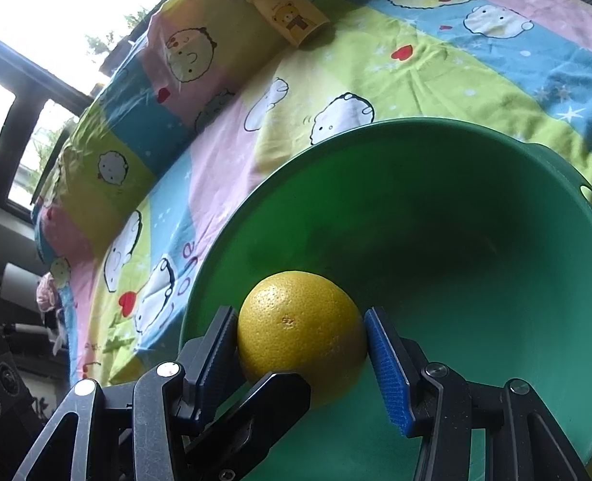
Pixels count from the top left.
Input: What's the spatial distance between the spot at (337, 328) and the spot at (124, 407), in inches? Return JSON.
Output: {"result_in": 2.9}
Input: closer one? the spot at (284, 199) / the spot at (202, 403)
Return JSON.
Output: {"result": "spot at (202, 403)"}
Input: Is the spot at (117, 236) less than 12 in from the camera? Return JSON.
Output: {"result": false}
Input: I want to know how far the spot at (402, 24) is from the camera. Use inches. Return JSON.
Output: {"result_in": 10.8}
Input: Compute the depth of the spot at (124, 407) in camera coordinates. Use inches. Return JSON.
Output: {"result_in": 2.5}
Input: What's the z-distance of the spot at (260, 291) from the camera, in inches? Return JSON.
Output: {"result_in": 4.3}
